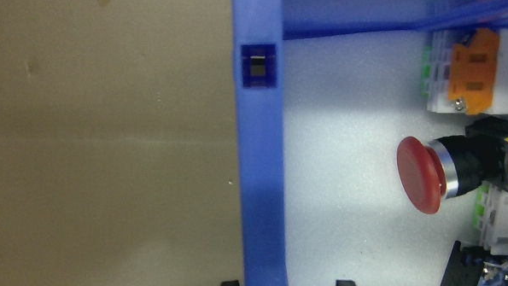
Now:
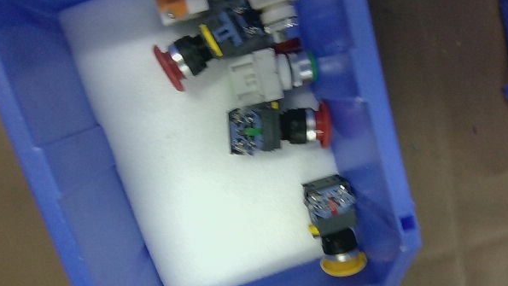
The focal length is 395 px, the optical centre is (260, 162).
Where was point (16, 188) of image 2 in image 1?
[124, 240]
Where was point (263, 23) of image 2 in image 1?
out of view
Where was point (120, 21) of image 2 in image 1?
[356, 78]
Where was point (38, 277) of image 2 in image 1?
out of view
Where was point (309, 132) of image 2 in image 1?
out of view
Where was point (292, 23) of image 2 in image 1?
out of view
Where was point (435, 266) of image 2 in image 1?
out of view
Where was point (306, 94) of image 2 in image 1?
out of view
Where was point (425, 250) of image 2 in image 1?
out of view
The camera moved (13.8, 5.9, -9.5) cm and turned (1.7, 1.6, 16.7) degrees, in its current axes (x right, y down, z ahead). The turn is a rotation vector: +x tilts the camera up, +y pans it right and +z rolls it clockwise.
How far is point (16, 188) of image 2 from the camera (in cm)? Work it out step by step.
Same point in image 1: (124, 240)
Lens distortion: small
Corrected for the turn = (124, 240) rotated by (-1.7, -1.6, -16.7) degrees = (141, 291)
Disparity in x = 141 - 16 = 125 px
Pixels from centre = 141 - 260 = -119 px
Depth = (focal length · move right - pixels from centre · move ahead) / disparity = (395 · 13.8 - (-119) · (-9.5)) / 125 = (5451 - 1130.5) / 125 = 4320.5 / 125 = 34.6 cm
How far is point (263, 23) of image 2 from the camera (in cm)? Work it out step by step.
Same point in image 1: out of view, so can't triangulate
Estimated depth ≈ 28.3 cm
